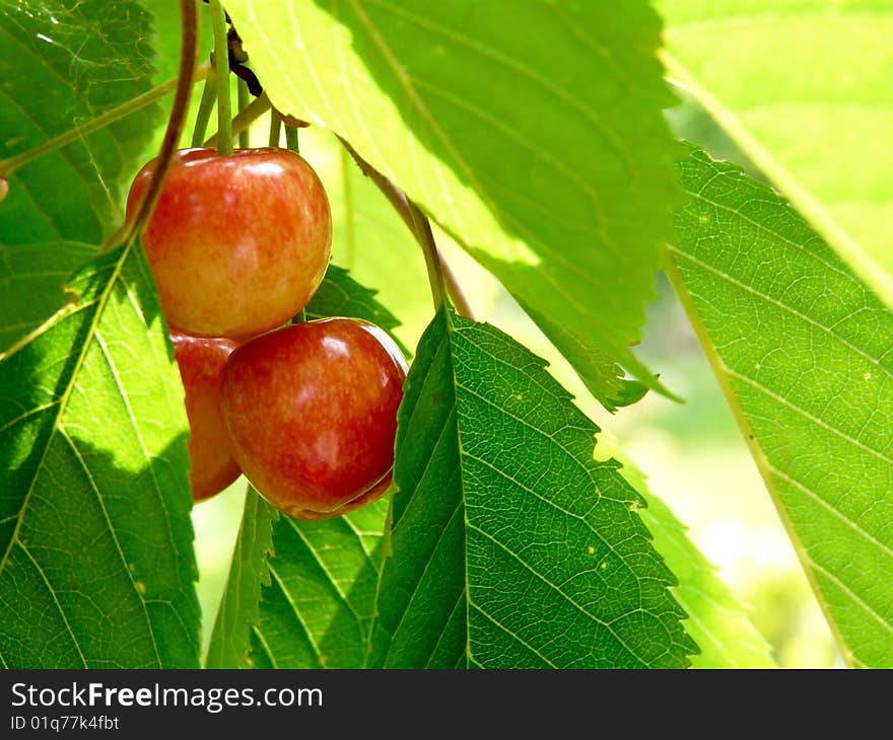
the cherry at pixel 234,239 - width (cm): 2.2
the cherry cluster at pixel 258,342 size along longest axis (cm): 4.4
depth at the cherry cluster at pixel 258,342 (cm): 19.3
